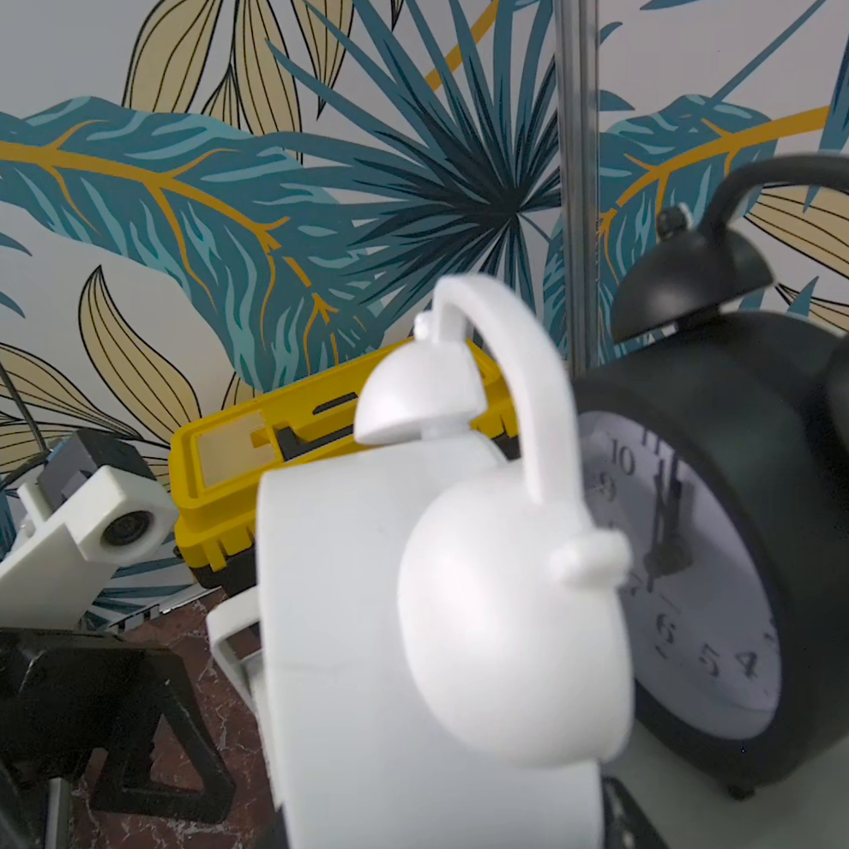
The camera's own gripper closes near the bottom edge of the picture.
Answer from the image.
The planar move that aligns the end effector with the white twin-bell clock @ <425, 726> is 0.00 meters left and 0.03 meters up.
